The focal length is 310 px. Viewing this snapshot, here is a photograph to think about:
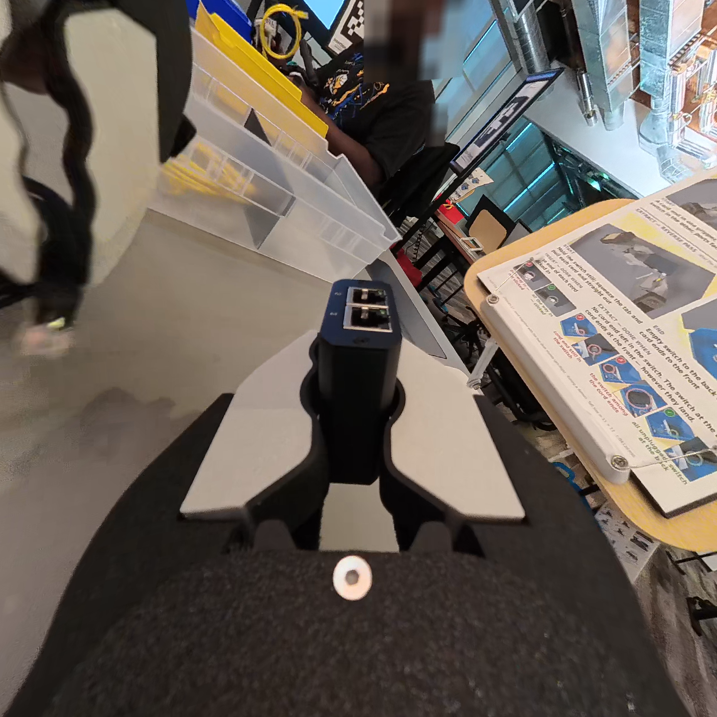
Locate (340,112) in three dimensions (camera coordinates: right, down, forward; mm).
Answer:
(-67, -883, 1130)

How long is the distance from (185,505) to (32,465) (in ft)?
0.378

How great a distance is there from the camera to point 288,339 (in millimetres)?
285

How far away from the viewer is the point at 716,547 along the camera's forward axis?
0.760ft

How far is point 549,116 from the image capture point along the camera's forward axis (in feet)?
16.310

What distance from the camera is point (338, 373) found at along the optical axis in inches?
3.08

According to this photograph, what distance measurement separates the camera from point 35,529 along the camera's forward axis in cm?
11.3

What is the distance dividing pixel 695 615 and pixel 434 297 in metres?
3.804

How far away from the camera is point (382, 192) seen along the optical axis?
143.0 cm

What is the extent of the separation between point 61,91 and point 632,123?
20.516ft

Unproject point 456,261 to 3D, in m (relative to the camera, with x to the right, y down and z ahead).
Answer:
(0.823, -0.816, 2.638)

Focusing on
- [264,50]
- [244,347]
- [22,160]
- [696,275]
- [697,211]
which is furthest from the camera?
[264,50]

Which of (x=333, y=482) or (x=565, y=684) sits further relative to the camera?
(x=333, y=482)

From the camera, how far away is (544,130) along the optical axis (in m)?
5.051

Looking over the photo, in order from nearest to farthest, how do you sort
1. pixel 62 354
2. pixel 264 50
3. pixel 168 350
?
1. pixel 62 354
2. pixel 168 350
3. pixel 264 50

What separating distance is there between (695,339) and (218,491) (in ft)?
1.371

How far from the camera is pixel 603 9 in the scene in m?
3.008

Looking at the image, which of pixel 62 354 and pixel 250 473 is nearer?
pixel 250 473

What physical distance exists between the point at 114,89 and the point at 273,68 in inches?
37.93

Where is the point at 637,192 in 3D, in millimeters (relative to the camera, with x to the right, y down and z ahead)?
(3589, -2136, 4080)

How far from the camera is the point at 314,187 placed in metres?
0.293

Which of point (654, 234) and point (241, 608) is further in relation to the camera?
point (654, 234)

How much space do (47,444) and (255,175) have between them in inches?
9.55
